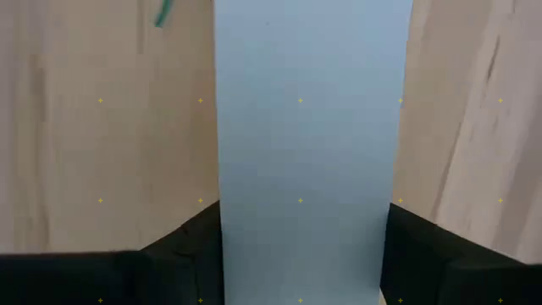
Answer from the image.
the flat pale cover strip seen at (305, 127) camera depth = 3.0 inches
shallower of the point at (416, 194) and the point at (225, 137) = the point at (225, 137)
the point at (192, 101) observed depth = 4.9 inches
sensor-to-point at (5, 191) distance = 4.4 inches
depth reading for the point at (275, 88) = 2.9 inches
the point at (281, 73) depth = 2.9 inches
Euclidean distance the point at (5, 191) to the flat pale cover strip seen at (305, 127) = 4.9 inches
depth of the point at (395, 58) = 2.9 inches
